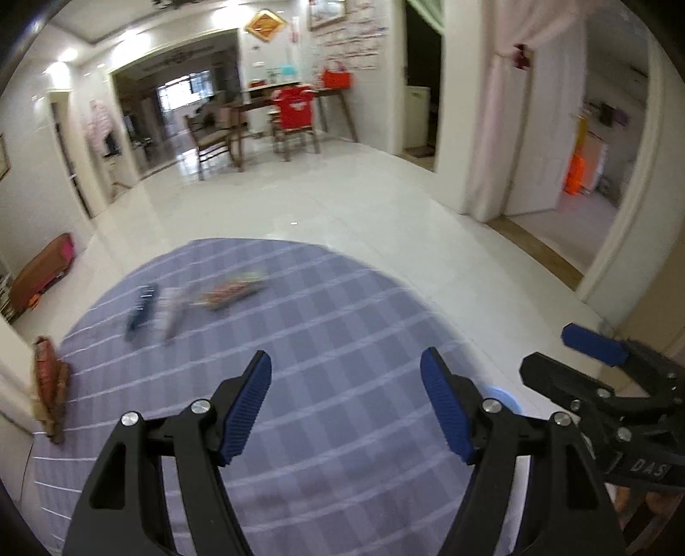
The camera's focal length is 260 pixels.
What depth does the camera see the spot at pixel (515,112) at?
around 104.0 cm
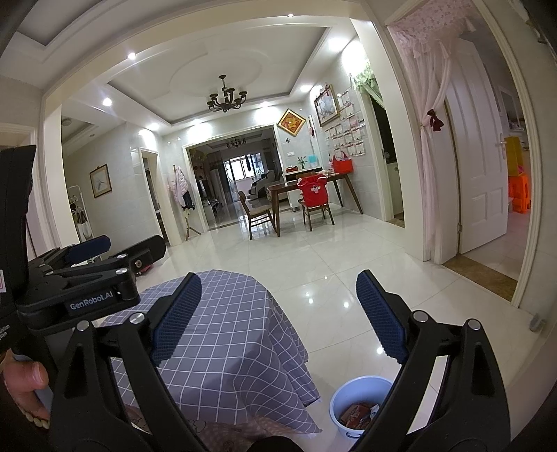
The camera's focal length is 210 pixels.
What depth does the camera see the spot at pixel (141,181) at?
around 309.7 cm
